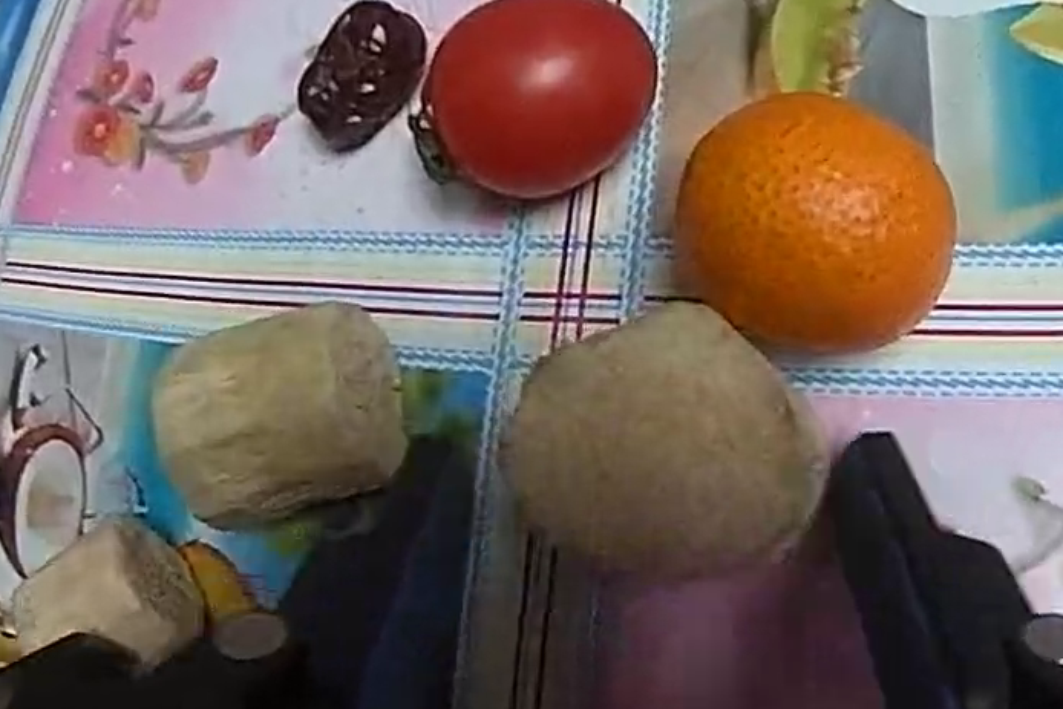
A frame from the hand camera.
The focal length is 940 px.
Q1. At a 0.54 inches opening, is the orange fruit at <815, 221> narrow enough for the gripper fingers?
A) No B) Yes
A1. A

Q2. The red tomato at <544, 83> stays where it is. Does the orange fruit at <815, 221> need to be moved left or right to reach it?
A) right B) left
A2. B

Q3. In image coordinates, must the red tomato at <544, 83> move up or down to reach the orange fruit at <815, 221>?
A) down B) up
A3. A

